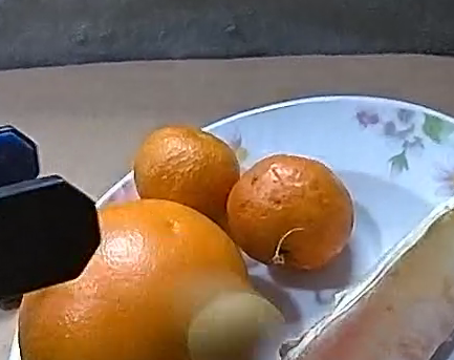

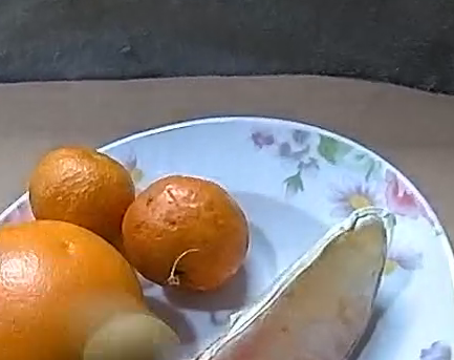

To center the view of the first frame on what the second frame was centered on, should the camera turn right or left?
Right.
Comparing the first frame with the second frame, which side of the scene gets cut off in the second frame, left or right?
Left.
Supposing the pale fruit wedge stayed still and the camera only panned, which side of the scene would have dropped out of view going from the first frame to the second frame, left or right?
Left.
